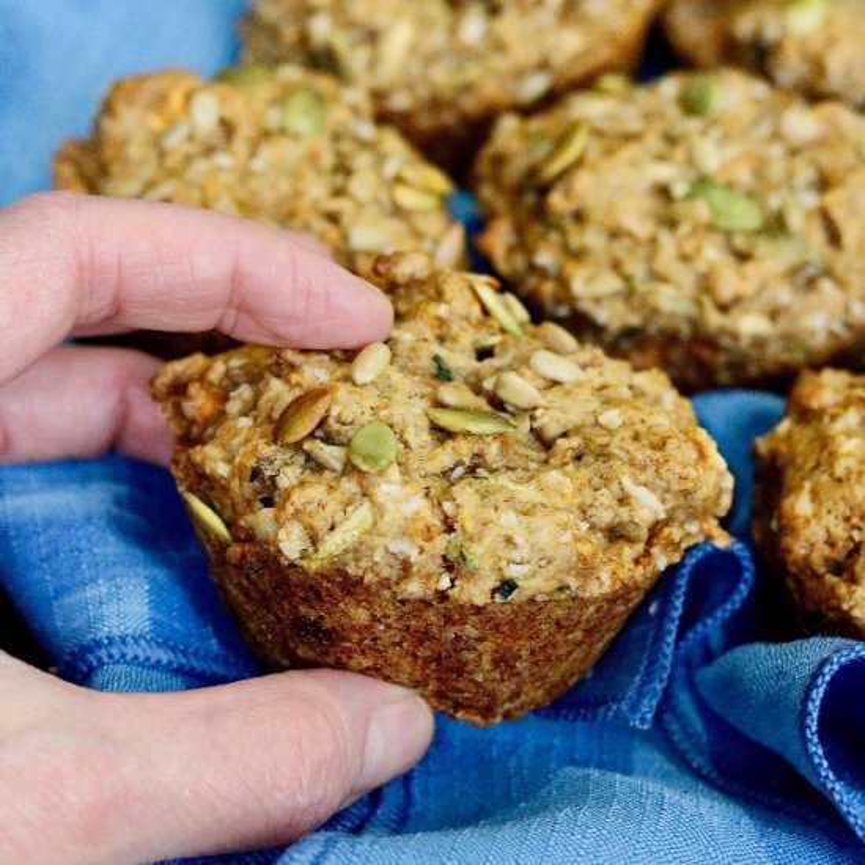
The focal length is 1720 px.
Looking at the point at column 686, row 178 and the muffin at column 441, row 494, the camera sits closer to the muffin at column 441, row 494.
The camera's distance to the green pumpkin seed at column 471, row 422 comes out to 22.1 centimetres.
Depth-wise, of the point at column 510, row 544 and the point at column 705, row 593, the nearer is the point at column 510, row 544.
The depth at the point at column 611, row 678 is 24.7 centimetres.
